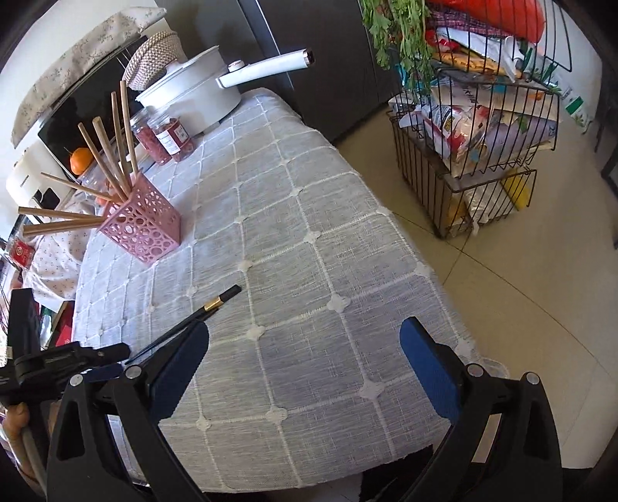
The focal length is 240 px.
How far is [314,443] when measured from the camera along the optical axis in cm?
13.1

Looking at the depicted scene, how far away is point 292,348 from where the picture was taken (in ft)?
0.573

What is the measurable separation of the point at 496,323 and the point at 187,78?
849 millimetres

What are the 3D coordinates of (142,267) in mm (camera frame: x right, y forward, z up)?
(-244, 299, -18)

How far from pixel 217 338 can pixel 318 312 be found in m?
0.098

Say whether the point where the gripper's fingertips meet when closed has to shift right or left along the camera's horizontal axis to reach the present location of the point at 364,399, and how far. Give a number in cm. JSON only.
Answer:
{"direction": "right", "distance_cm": 4.0}

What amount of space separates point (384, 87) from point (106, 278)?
1.125 metres

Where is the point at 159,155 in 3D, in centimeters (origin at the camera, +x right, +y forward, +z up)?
(-34.4, 45.1, 23.6)

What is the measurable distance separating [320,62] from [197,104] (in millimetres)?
392

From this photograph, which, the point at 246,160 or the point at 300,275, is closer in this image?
the point at 300,275

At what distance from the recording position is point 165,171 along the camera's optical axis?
44.4 cm

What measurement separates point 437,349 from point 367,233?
0.475 feet

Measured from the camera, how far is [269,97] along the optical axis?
46.6 centimetres

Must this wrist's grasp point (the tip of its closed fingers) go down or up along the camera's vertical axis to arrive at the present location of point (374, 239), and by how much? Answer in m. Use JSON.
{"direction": "up", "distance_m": 0.050}

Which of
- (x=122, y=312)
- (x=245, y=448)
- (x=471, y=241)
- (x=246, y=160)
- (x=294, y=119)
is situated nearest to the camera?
(x=245, y=448)

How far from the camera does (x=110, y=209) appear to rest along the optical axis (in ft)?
0.807

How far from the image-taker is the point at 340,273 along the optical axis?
196 mm

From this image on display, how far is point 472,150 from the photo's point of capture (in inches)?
10.65

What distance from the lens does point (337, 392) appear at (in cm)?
14.8

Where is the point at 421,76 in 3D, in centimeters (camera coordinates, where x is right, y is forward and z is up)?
(15.2, 21.5, 23.2)

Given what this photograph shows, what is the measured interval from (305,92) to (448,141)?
459mm

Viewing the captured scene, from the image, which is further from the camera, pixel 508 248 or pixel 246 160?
pixel 508 248

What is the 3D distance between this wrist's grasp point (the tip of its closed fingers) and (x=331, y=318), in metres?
0.054

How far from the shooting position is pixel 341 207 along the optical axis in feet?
0.767

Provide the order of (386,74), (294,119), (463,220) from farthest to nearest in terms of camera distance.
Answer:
(386,74), (463,220), (294,119)

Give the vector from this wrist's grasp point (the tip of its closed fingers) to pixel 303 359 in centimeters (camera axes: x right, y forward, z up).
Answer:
(-0.2, 3.9, -4.2)

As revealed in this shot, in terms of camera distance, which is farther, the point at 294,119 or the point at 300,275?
the point at 294,119
